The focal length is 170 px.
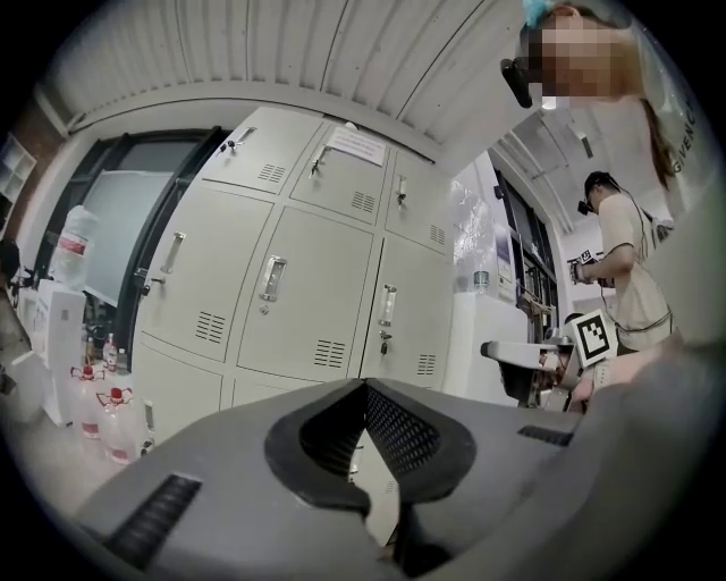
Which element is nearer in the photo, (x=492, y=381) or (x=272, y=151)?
(x=272, y=151)

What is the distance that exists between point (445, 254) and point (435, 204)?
0.707 feet

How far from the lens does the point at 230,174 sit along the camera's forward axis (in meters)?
0.37

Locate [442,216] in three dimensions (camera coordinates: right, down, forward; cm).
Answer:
(32.1, -30.1, 61.6)

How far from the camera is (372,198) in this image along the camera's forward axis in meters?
0.52

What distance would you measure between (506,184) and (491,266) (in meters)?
3.83

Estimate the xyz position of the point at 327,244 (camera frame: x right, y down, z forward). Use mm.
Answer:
(-94, -124, 440)

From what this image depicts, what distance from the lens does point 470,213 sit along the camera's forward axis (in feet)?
2.59

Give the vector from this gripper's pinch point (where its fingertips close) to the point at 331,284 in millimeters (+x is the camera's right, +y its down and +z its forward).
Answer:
(-86, -71, 318)

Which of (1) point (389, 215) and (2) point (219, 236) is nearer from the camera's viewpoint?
(2) point (219, 236)

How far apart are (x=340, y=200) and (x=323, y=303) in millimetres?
311

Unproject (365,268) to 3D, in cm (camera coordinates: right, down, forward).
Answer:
(0.8, -6.3, 46.7)

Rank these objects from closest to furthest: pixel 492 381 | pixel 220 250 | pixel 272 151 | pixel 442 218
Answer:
pixel 220 250 < pixel 272 151 < pixel 492 381 < pixel 442 218

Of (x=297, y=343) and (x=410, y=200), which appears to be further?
(x=410, y=200)

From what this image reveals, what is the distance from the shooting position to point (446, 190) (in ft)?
2.17

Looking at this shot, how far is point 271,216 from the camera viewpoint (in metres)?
0.40

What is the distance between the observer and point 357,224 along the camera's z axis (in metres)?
0.48

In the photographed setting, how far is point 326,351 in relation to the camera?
0.40 metres

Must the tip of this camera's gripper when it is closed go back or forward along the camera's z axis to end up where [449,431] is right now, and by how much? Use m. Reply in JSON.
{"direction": "back", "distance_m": 0.061}

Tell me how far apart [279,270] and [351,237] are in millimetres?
211

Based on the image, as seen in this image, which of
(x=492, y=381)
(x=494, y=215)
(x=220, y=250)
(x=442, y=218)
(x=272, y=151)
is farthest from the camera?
(x=494, y=215)

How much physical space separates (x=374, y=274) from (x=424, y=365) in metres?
0.32

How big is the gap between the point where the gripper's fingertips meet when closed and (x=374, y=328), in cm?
34.1

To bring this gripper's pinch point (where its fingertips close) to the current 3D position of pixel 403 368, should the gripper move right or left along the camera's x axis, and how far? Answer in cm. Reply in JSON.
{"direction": "right", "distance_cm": 10.7}

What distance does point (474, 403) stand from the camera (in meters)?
0.07

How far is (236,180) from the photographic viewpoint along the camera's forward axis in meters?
0.38

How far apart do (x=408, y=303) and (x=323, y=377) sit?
0.31 metres
